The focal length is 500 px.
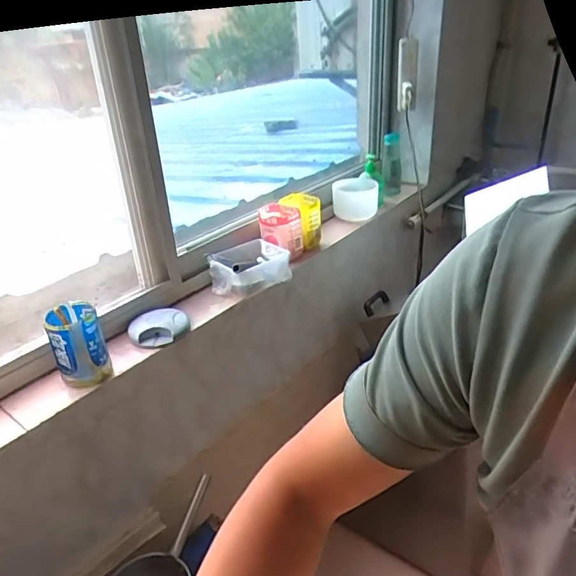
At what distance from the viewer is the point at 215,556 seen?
39.3 cm

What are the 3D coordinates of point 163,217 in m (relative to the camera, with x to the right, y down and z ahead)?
(-0.248, -0.140, 0.996)

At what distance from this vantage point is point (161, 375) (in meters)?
0.96

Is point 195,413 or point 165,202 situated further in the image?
point 195,413

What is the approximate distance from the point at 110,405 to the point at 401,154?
1138 mm

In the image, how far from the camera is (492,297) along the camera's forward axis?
282 mm

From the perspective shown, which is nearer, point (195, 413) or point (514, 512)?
point (514, 512)

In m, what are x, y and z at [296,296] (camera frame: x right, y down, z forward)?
(0.021, 0.021, 1.236)

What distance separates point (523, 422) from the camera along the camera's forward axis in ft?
0.90

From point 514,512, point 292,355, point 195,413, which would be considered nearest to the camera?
point 514,512

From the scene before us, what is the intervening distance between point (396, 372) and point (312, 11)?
171.0 cm

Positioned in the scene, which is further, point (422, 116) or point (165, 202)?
point (422, 116)

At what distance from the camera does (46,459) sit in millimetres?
825

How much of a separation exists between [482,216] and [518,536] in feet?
2.63

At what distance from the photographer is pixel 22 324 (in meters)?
0.88

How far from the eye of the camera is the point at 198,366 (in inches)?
40.94

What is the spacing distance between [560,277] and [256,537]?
29.9cm

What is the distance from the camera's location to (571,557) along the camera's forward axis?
253mm

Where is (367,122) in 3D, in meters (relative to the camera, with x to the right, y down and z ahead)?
(0.252, -0.524, 1.578)

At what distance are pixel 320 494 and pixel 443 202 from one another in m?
1.47

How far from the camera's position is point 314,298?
4.245 feet

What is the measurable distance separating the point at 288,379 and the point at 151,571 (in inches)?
21.53

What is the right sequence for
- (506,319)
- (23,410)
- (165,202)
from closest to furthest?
(506,319) → (23,410) → (165,202)
